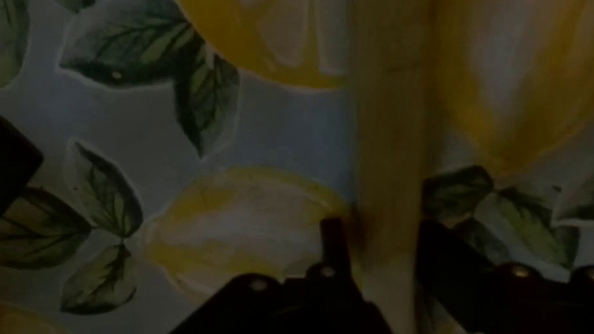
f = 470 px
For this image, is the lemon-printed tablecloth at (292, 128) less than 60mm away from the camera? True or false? false
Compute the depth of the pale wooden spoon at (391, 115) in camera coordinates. roughly 150mm
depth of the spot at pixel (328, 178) roughly 163mm
